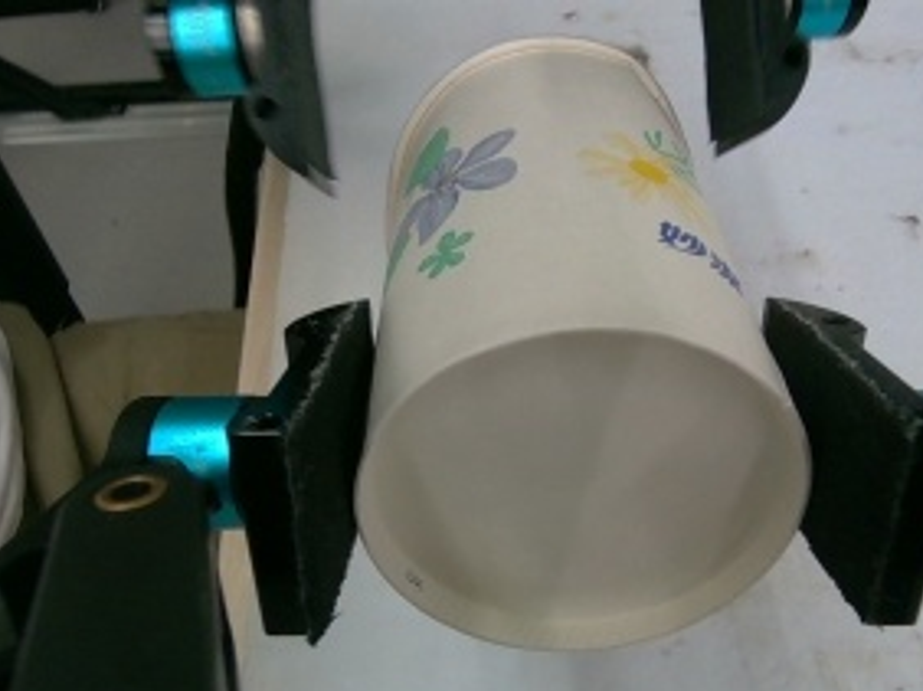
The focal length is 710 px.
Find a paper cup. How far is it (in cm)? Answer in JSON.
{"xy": [584, 479], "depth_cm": 8.0}
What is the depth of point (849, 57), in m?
0.353
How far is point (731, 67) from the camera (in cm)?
12.6
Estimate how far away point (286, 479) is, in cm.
7.1
